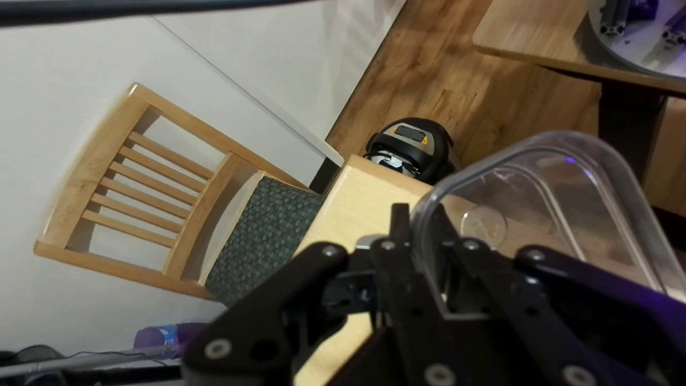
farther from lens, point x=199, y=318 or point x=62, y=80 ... point x=199, y=318
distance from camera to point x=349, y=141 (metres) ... 1.7
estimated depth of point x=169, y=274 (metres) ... 1.1
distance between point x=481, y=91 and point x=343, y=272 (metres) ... 1.5
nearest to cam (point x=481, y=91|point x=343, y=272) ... point x=343, y=272
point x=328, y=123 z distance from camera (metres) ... 1.7
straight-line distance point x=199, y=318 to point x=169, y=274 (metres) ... 0.3
